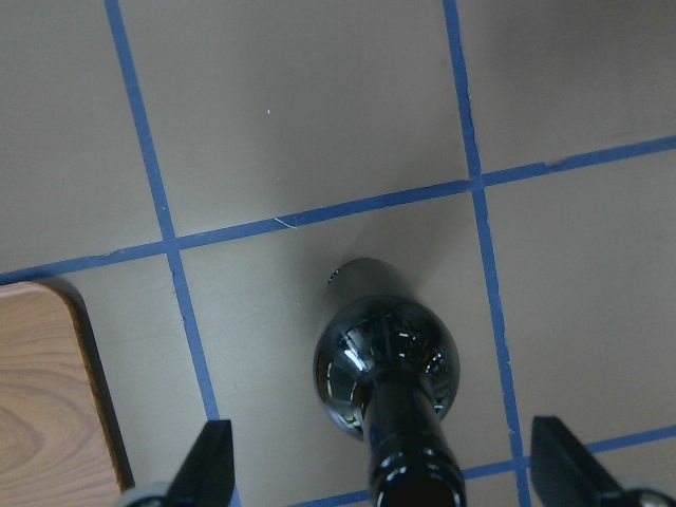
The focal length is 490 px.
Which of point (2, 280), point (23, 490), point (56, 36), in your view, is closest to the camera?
point (56, 36)

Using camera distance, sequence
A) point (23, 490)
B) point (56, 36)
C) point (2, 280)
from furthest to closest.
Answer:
1. point (23, 490)
2. point (2, 280)
3. point (56, 36)

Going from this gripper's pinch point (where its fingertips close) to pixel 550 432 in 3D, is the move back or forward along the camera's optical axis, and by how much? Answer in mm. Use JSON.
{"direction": "back", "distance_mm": 26}

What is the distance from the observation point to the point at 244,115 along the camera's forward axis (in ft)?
1.18

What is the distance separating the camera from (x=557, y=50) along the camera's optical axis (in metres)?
0.36

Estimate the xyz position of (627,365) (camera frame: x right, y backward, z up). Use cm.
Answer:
(23.2, -39.6, -9.2)

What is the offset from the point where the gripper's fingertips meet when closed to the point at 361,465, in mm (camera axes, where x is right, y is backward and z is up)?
(4, -244, -118)

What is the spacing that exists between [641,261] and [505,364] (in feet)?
0.44

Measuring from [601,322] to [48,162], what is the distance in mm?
444

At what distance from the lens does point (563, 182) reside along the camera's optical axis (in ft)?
1.22

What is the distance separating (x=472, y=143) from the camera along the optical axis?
36.6cm

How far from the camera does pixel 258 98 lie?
0.36 m

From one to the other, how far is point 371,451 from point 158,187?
27.6cm

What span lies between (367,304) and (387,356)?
0.03 metres

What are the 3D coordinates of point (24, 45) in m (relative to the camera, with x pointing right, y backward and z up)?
(-0.229, -0.349, 0.149)

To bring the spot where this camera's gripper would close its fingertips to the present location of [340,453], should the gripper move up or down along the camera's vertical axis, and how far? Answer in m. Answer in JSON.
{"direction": "down", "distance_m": 0.108}

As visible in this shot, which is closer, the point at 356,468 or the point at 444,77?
the point at 444,77

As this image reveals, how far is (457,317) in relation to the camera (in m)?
0.39

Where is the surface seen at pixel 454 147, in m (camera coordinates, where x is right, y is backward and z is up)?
(0.084, -0.366, 0.079)

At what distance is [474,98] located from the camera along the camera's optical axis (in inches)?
14.22

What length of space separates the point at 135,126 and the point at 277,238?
0.433ft

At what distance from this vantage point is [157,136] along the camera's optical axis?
0.36 metres

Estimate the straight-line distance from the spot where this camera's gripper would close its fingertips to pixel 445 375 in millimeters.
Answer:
70

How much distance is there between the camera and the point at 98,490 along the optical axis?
1.318 ft

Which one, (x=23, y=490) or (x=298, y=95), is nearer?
(x=298, y=95)

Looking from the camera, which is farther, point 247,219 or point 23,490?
point 23,490

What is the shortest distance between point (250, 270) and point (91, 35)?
204mm
